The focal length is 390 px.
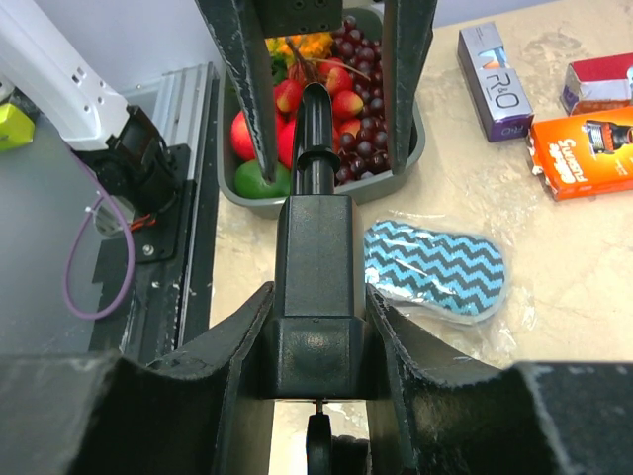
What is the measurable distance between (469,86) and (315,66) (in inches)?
8.74

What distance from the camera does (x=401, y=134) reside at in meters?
0.15

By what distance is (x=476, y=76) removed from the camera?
1.662ft

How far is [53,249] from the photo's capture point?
55.0 centimetres

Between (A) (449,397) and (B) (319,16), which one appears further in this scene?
(B) (319,16)

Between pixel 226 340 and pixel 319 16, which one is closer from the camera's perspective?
pixel 226 340

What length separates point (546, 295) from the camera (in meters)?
0.39

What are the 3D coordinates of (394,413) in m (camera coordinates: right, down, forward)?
(0.014, 0.033, 0.075)

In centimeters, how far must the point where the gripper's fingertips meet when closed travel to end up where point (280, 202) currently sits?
30.4

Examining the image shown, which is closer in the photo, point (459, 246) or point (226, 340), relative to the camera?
point (226, 340)

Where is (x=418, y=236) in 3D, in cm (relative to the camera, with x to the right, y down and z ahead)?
(9.5, -0.8, 39.0)

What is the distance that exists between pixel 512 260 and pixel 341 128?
260mm

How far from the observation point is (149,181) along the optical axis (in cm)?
49.1

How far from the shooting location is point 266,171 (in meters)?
0.17

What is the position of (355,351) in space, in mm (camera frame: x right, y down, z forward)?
(6, 23, 81)

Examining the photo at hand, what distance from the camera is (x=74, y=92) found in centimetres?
37.1

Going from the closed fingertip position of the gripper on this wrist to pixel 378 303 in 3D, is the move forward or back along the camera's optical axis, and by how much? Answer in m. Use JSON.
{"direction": "back", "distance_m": 0.032}

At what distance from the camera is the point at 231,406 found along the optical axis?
0.223 feet

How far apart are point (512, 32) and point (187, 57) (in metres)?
0.54

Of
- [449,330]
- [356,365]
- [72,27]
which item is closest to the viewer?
[356,365]

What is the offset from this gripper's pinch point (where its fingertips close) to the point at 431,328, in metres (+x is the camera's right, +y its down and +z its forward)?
(0.112, 0.069, 0.250)

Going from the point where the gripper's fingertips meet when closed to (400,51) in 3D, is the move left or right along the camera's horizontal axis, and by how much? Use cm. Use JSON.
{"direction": "right", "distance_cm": 2.9}

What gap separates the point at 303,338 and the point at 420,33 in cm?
11.7

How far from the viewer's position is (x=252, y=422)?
0.09 meters

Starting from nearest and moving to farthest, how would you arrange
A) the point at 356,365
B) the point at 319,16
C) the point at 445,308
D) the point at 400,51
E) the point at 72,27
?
the point at 356,365, the point at 400,51, the point at 319,16, the point at 445,308, the point at 72,27

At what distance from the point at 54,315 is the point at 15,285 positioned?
0.10 m

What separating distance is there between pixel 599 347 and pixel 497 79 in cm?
33.5
